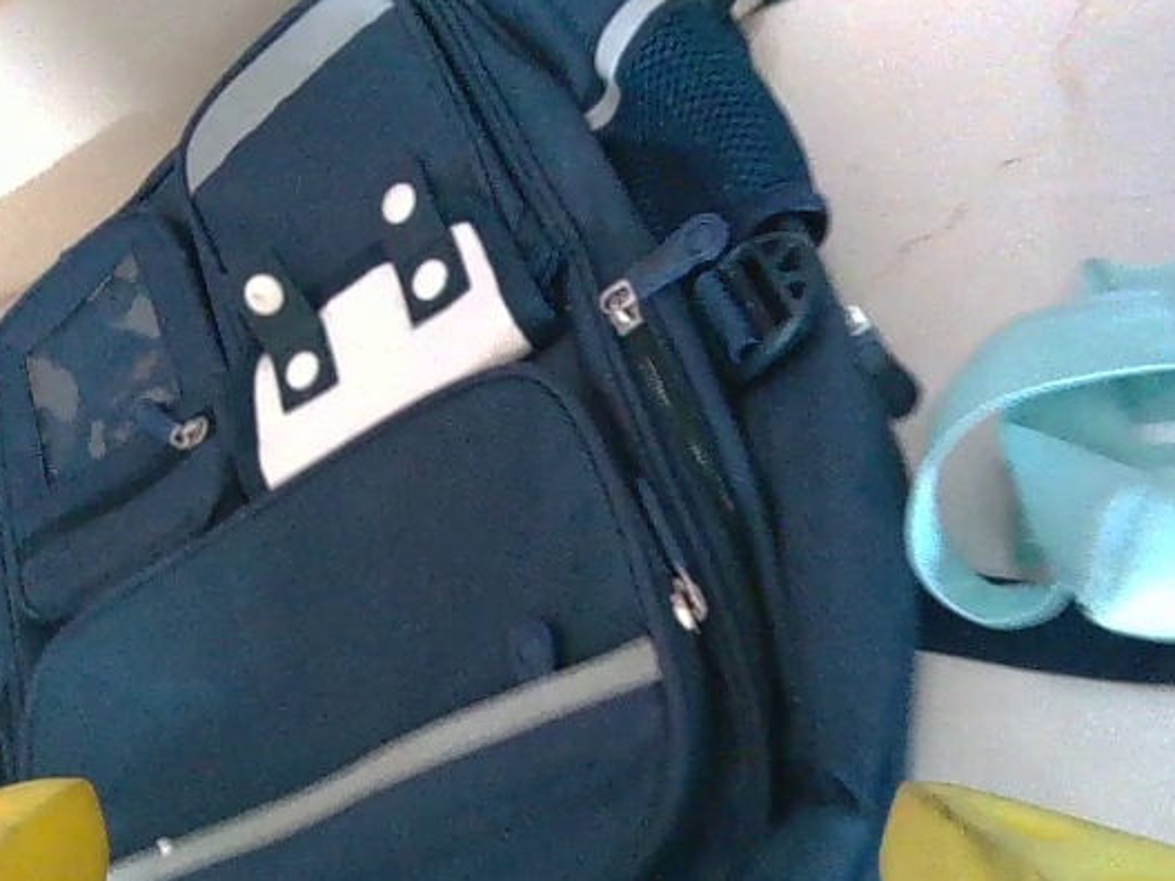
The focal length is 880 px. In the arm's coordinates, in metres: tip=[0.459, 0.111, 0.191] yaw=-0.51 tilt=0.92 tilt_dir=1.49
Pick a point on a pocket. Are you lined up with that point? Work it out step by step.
Pocket: pixel (395, 708)
Going straight down, the gripper lands at: (758, 824)
Gap right in the picture: about -0.095 m
Gap up in the picture: about 0.031 m
Picture right, in the arm's axes = (cos(yaw), sin(yaw)) = (cos(-0.51), sin(-0.51)) = (0.873, -0.488)
Picture up, in the arm's axes = (-sin(yaw), cos(yaw)) = (0.488, 0.873)
Move = gap right * picture right + gap up * picture up = -0.095 * (0.873, -0.488) + 0.031 * (0.488, 0.873) = (-0.068, 0.073) m
Goal = tip + move = (0.459, 0.111) + (-0.068, 0.073) = (0.391, 0.184) m
Length of the move = sqrt((-0.068)^2 + 0.073^2) = 0.100 m
Lined up (within 0.02 m)? 0.100 >= 0.02, so no
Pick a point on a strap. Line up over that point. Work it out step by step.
Strap: pixel (1118, 334)
Going straight down, the gripper lands at: (758, 824)
Gap right in the picture: about 0.086 m
Gap up in the picture: about 0.096 m
Picture right, in the arm's axes = (cos(yaw), sin(yaw)) = (cos(-0.51), sin(-0.51)) = (0.873, -0.488)
Picture up, in the arm's axes = (-sin(yaw), cos(yaw)) = (0.488, 0.873)
Move = gap right * picture right + gap up * picture up = 0.086 * (0.873, -0.488) + 0.096 * (0.488, 0.873) = (0.122, 0.042) m
Goal = tip + move = (0.459, 0.111) + (0.122, 0.042) = (0.581, 0.153) m
Length of the move = sqrt(0.122^2 + 0.042^2) = 0.129 m
Lined up already (within 0.02 m)? 0.129 >= 0.02, so no
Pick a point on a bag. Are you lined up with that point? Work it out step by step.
Bag: pixel (426, 519)
Going straight down, the gripper lands at: (758, 824)
Gap right in the picture: about -0.085 m
Gap up in the picture: about 0.084 m
Picture right, in the arm's axes = (cos(yaw), sin(yaw)) = (cos(-0.51), sin(-0.51)) = (0.873, -0.488)
Picture up, in the arm's axes = (-sin(yaw), cos(yaw)) = (0.488, 0.873)
Move = gap right * picture right + gap up * picture up = -0.085 * (0.873, -0.488) + 0.084 * (0.488, 0.873) = (-0.033, 0.115) m
Goal = tip + move = (0.459, 0.111) + (-0.033, 0.115) = (0.426, 0.226) m
Length of the move = sqrt((-0.033)^2 + 0.115^2) = 0.120 m
Lined up (within 0.02 m)? 0.120 >= 0.02, so no
